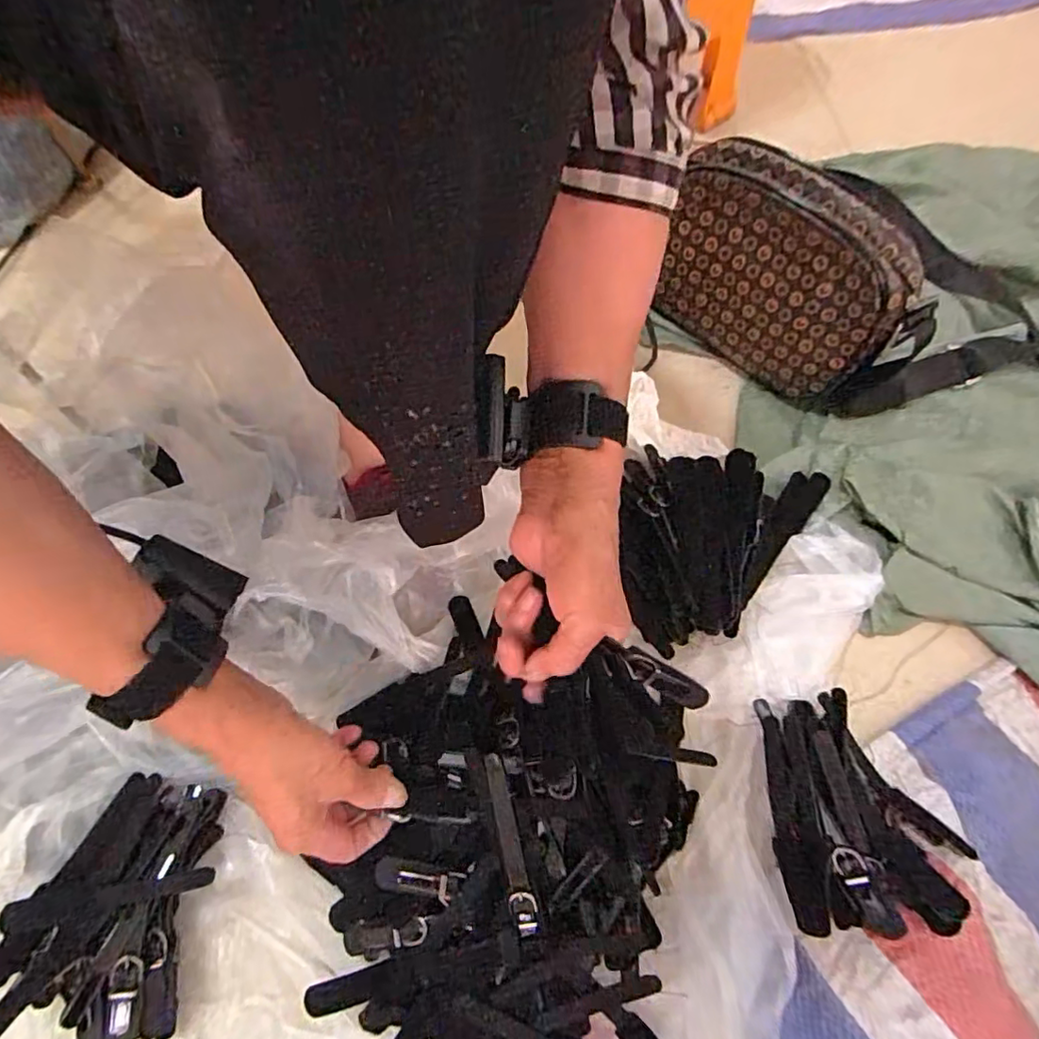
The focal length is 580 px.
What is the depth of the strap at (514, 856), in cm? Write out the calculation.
Edge pixels: (487, 755), (530, 935)
Actual span ≈ 11.4 cm
Apparent span = √((530 − 487)² + (935 − 755)²) = 185 px
Depth = focal length × actual span / apparent span = 580 × 11.4 / 185 = 35.7 cm
